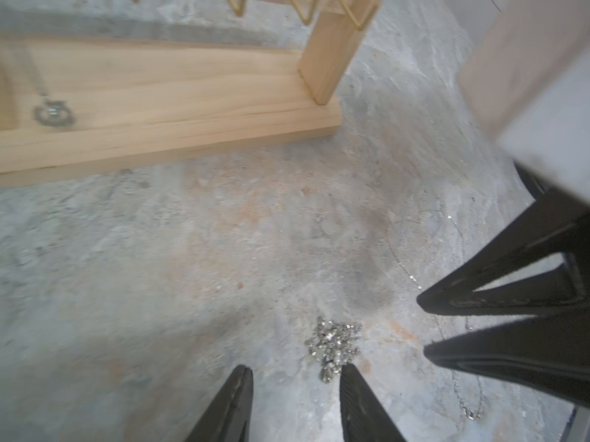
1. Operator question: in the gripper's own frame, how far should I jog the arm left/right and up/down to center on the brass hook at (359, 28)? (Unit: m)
right 0.043, up 0.128
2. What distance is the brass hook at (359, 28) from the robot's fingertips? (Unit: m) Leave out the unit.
0.198
